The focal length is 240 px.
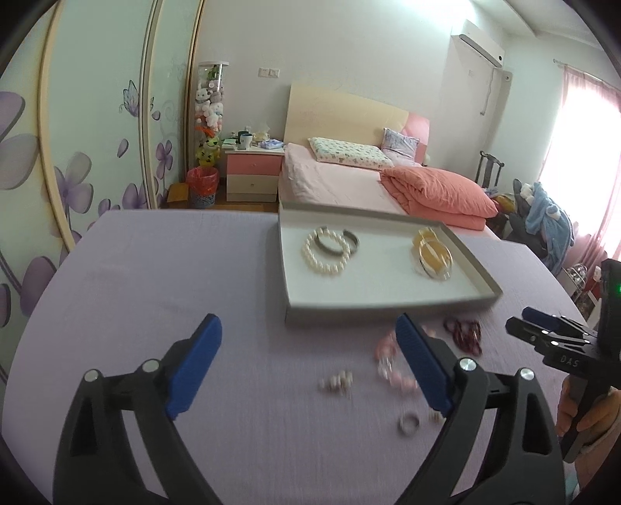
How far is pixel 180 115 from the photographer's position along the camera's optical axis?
1479mm

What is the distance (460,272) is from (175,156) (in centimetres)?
197.1

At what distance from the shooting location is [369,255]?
0.348m

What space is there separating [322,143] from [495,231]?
212.4cm

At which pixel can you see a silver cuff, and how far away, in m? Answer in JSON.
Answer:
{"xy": [351, 242], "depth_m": 0.362}

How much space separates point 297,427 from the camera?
0.495 feet

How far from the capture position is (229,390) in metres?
0.166

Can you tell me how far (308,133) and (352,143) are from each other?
40.7cm

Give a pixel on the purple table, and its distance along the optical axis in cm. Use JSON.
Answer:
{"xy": [155, 291], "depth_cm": 22.7}

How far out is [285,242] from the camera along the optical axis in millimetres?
335

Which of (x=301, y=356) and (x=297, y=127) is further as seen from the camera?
(x=297, y=127)

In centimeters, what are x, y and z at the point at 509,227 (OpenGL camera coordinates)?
(217.5, 28.4, -190.3)

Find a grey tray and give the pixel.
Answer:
(388, 305)

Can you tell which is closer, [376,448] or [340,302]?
[376,448]

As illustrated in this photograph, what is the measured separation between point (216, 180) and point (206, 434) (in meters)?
1.858

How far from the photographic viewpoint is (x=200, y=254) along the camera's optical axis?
28.9 cm

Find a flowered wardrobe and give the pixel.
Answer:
[78, 155]

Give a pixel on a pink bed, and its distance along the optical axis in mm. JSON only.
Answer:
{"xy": [349, 182], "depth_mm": 1472}

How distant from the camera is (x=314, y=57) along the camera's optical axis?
5.127 feet

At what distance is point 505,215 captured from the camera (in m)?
1.872

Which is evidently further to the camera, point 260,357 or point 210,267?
point 210,267

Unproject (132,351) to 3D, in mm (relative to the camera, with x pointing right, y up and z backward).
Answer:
(-168, -92, -165)

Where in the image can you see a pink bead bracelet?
(388, 361)
